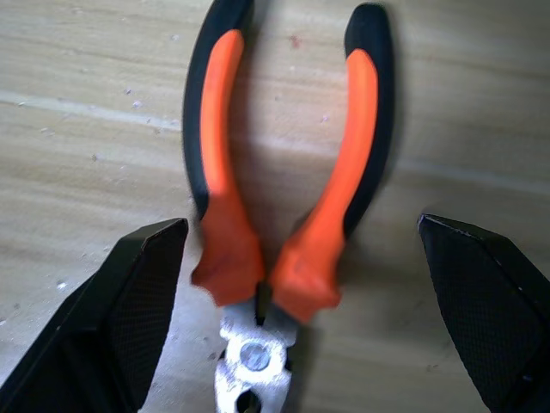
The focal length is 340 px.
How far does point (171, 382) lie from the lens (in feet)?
0.36

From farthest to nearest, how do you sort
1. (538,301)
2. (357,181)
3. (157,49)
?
(157,49), (357,181), (538,301)

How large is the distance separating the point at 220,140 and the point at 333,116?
1.49 inches

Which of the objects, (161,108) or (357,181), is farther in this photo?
(161,108)

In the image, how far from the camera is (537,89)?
0.10 metres

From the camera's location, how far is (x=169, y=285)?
83mm

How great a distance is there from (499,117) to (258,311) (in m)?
0.10

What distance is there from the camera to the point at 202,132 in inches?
3.67

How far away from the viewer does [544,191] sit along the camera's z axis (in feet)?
0.35

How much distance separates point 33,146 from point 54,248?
3.5 cm

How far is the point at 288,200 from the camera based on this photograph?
0.11 metres

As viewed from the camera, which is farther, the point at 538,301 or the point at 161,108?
the point at 161,108

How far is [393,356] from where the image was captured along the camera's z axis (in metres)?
0.11

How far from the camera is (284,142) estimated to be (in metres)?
0.11

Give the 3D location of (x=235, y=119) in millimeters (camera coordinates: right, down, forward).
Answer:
(-11, -27, 106)

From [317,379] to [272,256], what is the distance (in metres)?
0.04

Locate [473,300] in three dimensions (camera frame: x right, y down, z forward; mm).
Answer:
(46, 21, 76)

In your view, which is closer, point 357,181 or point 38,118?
point 357,181

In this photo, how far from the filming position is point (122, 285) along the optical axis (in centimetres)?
6.3

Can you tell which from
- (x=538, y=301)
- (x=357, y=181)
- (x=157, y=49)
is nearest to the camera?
(x=538, y=301)

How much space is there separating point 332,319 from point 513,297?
5.4 centimetres

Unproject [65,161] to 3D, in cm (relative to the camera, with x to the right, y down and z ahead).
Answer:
(-6.9, -1.5, 11.4)
